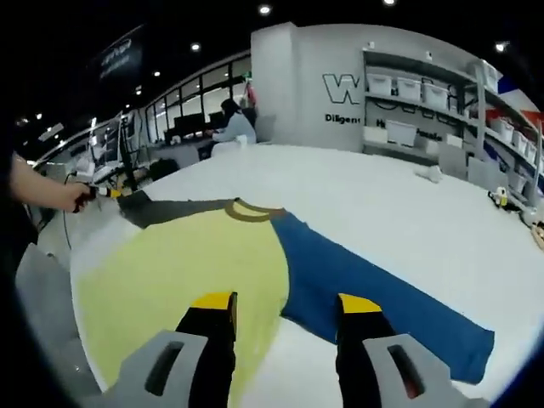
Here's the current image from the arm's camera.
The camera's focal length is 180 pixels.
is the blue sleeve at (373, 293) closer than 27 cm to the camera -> Yep
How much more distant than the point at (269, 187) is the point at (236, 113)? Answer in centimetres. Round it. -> I'd say 144 cm.
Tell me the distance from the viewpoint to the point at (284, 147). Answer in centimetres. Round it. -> It's roughly 102 cm from the lens.
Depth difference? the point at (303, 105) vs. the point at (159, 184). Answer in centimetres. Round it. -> Around 170 cm deeper.
